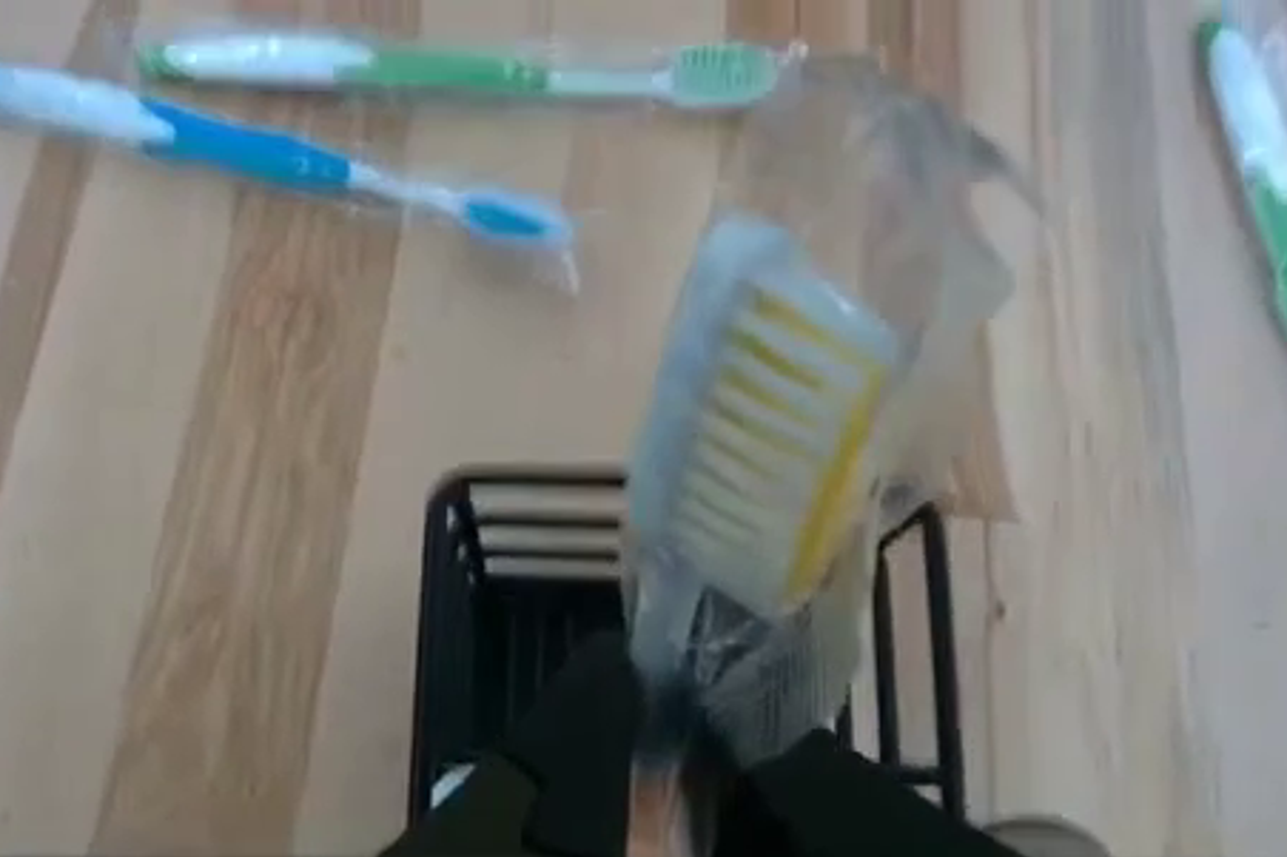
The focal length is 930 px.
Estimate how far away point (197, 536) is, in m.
0.232
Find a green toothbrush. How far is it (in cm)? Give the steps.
Location: (721, 75)
Opposite edges: (140, 60), (778, 77)
Size in the image = sqrt((778 - 140)^2 + (77 - 60)^2) = 638 px
Physical size ≈ 18.5 cm
Distance from the camera = focal length * physical size / size in the image = 930 * 18.5 / 638 = 27.0 cm
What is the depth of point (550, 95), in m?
0.270
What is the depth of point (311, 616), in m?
0.227
